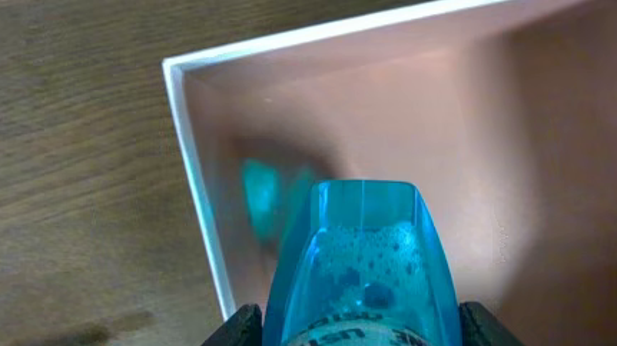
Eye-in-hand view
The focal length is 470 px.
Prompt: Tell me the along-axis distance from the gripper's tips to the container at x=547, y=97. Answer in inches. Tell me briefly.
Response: The container at x=547, y=97: 6.7 inches.

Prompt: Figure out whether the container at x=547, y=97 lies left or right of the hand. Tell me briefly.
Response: Pretty sure it's right.

